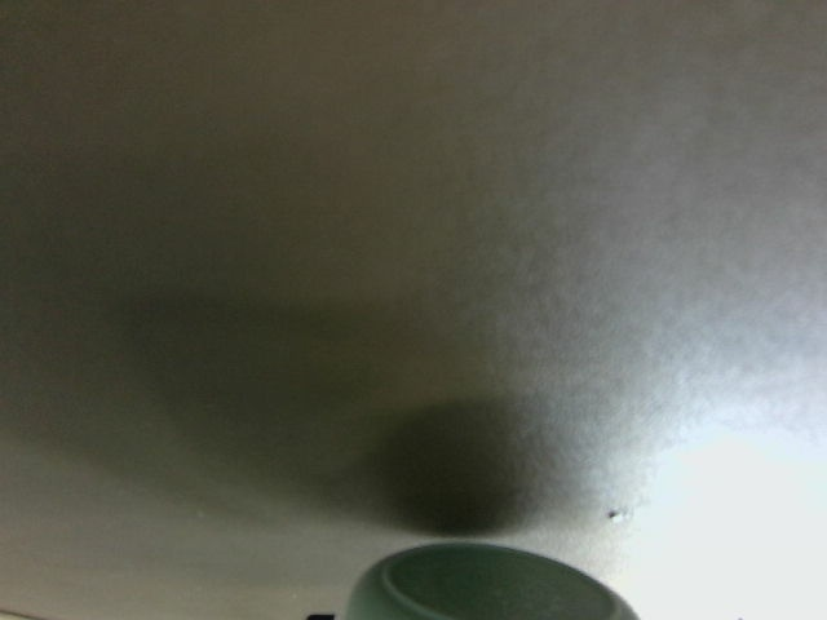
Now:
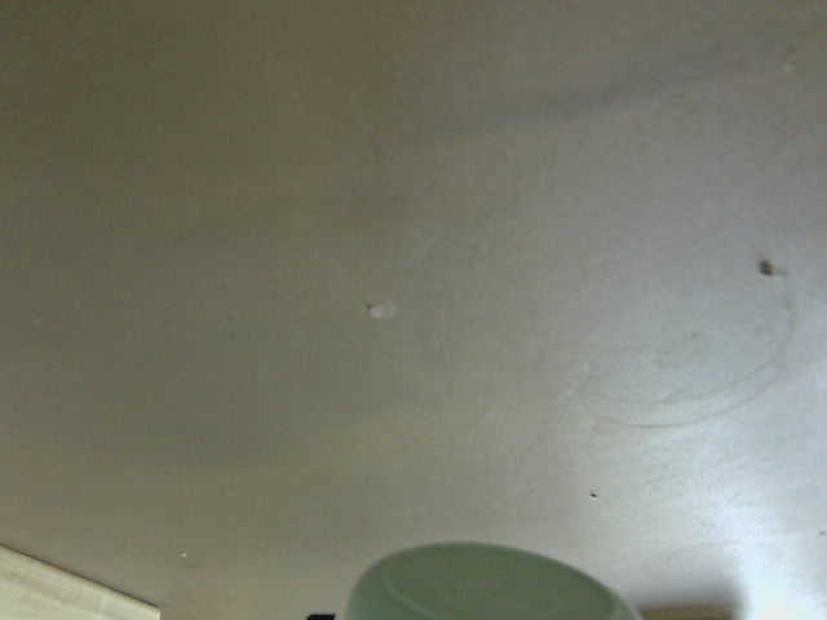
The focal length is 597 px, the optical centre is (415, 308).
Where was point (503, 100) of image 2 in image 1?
out of view
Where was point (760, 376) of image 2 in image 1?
out of view
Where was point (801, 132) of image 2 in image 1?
out of view
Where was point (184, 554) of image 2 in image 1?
out of view
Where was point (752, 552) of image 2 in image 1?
out of view
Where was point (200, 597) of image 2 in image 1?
out of view
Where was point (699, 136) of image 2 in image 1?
out of view
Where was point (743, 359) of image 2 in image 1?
out of view
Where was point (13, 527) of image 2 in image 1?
out of view
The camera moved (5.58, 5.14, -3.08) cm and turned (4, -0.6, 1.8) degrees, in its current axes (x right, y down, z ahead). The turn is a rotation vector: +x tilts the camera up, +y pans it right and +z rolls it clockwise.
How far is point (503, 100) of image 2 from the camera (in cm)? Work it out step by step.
Match in image 1: out of view, so can't triangulate
Depth by eye ≈ 10.7 cm
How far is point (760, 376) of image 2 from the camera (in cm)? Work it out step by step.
Match in image 1: out of view, so can't triangulate
Depth by eye ≈ 17.7 cm
